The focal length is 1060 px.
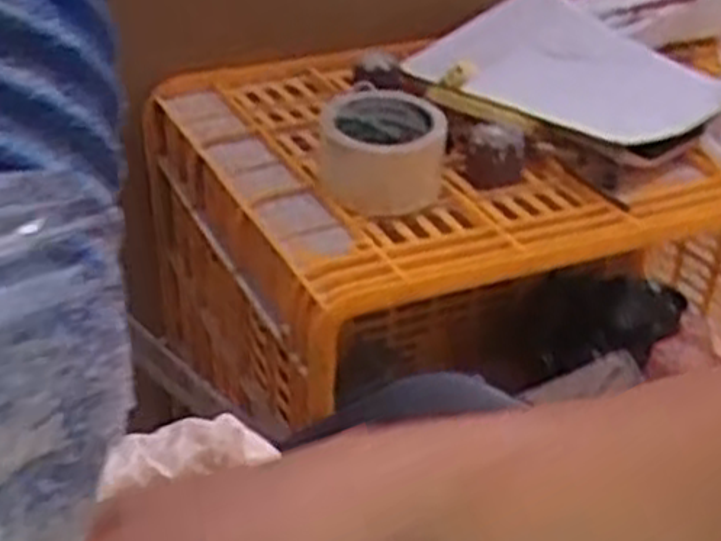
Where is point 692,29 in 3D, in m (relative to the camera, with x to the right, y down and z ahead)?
(0.335, -0.243, 1.073)

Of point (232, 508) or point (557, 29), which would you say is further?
point (557, 29)

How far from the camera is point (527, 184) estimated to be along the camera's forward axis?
847 mm

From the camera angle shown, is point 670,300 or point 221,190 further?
point 670,300

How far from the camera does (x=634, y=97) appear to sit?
42.09 inches

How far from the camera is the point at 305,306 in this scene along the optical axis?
2.357 feet

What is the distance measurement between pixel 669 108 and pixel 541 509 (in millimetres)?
771

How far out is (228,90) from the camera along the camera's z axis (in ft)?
3.34

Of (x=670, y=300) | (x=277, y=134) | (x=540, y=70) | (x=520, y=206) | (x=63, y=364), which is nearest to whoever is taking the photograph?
(x=63, y=364)

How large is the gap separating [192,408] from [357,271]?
267mm

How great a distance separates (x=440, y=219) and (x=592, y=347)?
0.46m

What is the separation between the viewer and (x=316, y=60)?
1049 mm

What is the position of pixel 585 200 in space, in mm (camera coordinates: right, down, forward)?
(170, -53, 802)

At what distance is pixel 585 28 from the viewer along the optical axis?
106.8 cm

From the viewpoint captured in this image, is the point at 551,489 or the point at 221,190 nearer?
the point at 551,489

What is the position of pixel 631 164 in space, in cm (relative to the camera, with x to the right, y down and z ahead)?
(21.4, -8.3, 83.5)

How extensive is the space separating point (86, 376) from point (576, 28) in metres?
0.94

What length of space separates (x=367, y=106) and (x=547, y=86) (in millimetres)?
269

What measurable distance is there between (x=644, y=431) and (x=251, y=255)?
469 millimetres

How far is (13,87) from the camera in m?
0.19

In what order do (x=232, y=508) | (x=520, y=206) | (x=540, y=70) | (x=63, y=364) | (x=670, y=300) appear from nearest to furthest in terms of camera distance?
(x=63, y=364) < (x=232, y=508) < (x=520, y=206) < (x=540, y=70) < (x=670, y=300)

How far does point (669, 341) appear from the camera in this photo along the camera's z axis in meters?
1.25

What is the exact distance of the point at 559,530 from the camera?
398 mm
